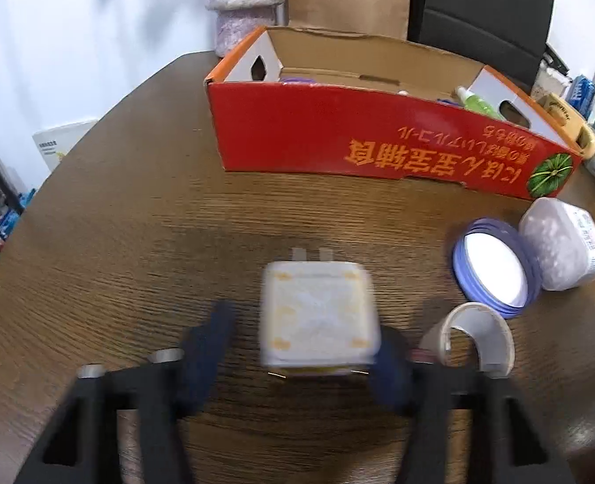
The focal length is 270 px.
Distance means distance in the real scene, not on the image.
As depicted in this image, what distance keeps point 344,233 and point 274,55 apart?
269 millimetres

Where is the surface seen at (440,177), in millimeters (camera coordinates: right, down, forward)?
(109, -48, 182)

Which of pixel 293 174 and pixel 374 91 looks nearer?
pixel 374 91

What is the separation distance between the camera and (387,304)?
0.438 feet

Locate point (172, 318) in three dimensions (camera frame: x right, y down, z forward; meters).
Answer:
(-0.063, 0.040, 0.124)

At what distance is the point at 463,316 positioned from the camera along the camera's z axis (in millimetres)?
110

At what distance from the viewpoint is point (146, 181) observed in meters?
0.184

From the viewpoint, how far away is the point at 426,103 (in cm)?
13.2

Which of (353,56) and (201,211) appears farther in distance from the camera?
(353,56)

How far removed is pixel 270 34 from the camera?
0.893 ft

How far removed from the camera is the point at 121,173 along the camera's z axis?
190 mm

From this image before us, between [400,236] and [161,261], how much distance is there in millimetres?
143

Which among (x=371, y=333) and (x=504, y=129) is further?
(x=504, y=129)

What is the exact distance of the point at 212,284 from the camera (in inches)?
5.40

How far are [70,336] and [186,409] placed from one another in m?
0.113

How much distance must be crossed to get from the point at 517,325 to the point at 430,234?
0.086 m

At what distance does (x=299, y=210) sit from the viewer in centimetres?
16.9

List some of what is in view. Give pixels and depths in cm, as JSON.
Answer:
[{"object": "white tape roll", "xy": [478, 337], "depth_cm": 11.6}]
